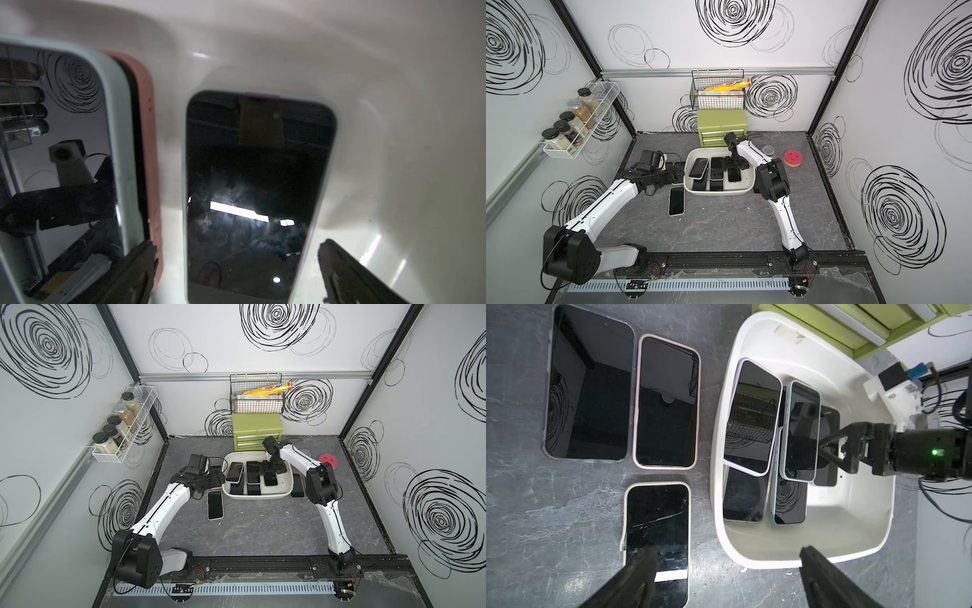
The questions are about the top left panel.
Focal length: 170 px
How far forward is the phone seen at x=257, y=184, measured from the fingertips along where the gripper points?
1.7 cm
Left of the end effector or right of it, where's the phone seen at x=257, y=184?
right
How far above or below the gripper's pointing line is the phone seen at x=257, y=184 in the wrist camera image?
2.9 cm up
